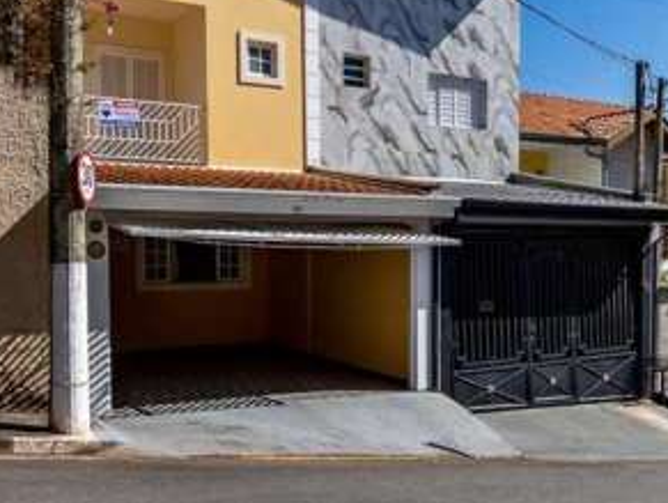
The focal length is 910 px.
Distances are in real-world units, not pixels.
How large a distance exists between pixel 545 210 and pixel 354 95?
471 cm

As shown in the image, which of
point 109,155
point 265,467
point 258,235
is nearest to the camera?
point 265,467

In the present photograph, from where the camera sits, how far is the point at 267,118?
16.2 meters

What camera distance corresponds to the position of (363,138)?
17.5 meters

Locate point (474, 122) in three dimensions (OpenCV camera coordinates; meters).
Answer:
(3.04, -2.79, 19.46)

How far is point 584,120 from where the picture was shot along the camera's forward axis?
1114 inches

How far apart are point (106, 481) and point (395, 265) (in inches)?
267

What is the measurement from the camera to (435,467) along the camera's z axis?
10.7 m

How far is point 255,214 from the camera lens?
41.8 feet

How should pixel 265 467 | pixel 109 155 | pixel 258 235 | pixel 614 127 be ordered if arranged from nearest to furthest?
pixel 265 467 → pixel 258 235 → pixel 109 155 → pixel 614 127

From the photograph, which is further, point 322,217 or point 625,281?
point 625,281

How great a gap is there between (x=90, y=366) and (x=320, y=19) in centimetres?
805

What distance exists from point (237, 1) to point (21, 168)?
6159 millimetres

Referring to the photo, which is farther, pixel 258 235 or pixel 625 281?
pixel 625 281

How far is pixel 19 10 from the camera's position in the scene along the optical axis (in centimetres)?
1006

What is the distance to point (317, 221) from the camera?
1335 cm

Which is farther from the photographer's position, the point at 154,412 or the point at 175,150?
the point at 175,150

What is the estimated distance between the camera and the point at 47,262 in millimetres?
11328

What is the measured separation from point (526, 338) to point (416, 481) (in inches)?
243

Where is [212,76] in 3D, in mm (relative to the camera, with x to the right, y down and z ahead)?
(-2044, -2992, 15699)

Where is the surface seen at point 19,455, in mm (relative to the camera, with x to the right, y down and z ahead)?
(-2999, 1938, 9618)

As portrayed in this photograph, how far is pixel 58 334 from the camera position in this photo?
394 inches

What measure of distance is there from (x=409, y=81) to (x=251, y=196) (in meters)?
6.80
